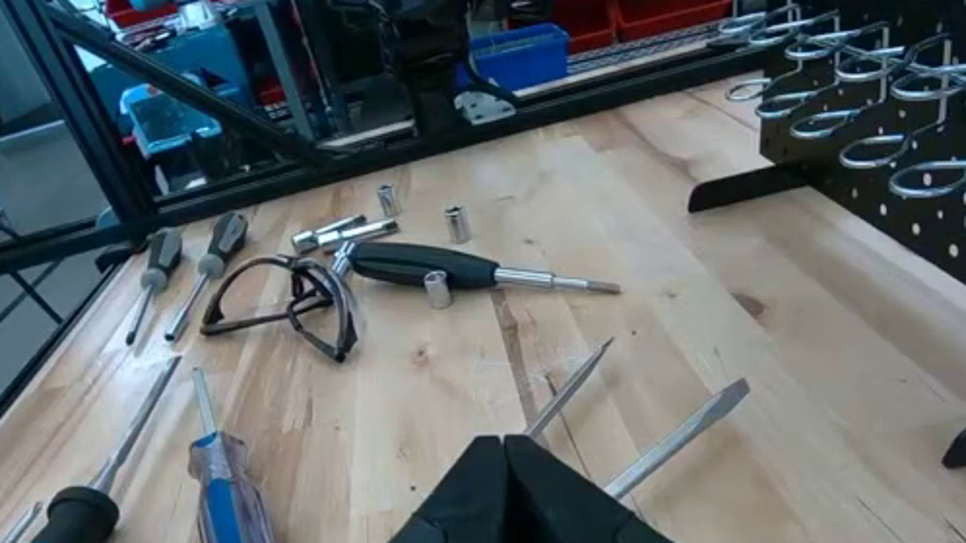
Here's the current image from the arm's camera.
Of the black-handled screwdriver at (398,262) and the silver shaft at (101,483), the object with the smaller distance to the gripper's fingertips is the silver shaft.
In this photo, the way the metal shaft at (175,330) must go, left or right, to reach the black-handled screwdriver at (398,262) is right.
Pushing the silver shaft at (101,483) to the metal shaft at (175,330) moves it, in depth from the camera, farther
Considering only the image's vertical axis, the way the silver shaft at (101,483) lies from the metal shaft at (175,330) is down.
